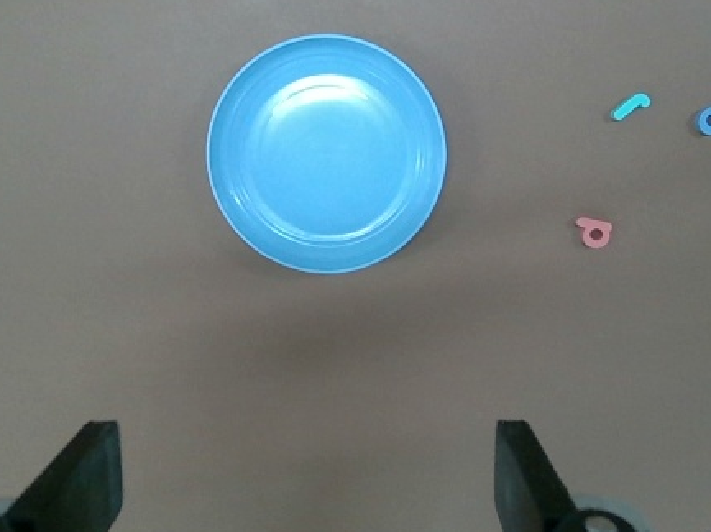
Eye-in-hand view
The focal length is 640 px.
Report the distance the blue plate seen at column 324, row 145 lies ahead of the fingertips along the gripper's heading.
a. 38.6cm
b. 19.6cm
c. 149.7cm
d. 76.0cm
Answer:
a
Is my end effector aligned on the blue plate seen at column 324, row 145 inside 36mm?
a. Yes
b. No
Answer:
b
